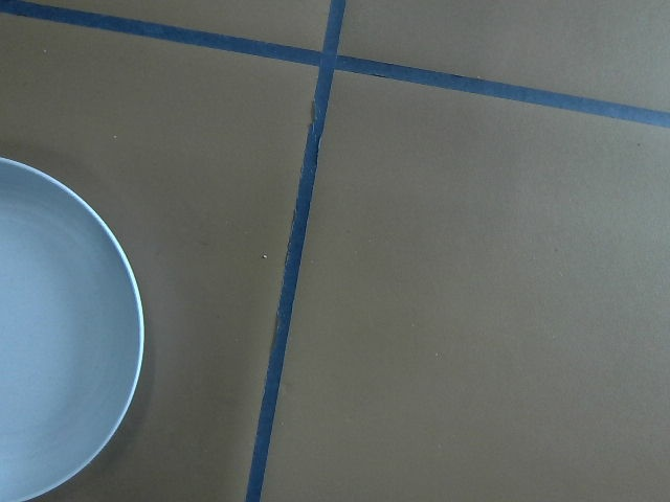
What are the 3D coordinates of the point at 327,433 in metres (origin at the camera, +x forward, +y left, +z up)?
(0.338, 0.006, -0.129)

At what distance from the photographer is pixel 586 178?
0.337 meters

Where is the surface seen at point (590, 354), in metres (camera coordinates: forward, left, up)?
(0.340, -0.179, -0.074)

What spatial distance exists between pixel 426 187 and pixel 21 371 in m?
0.302

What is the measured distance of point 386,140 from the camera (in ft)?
1.095

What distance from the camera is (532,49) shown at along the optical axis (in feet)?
1.096

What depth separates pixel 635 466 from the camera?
13.48 inches

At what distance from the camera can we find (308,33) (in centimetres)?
33.1

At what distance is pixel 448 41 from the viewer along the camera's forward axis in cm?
33.3

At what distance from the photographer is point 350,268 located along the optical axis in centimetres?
33.5

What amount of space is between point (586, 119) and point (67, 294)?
1.230 ft

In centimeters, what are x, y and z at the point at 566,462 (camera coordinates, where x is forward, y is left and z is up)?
(34.1, -16.3, -15.1)

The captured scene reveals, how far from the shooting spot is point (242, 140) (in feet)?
1.088

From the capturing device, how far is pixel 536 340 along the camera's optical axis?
339 millimetres

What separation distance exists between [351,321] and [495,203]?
0.425 ft

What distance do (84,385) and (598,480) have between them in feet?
1.188

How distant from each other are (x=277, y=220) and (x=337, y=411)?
140 millimetres

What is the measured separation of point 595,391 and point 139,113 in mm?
371
